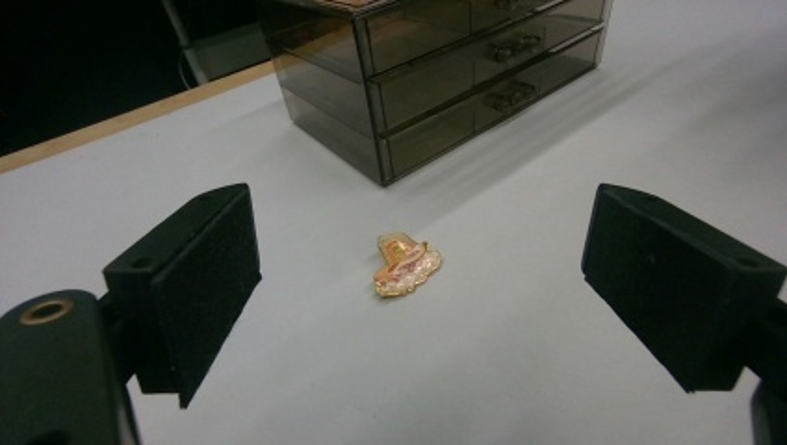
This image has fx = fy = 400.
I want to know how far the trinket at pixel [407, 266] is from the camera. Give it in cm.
20.1cm
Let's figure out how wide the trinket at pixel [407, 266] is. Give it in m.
0.026m
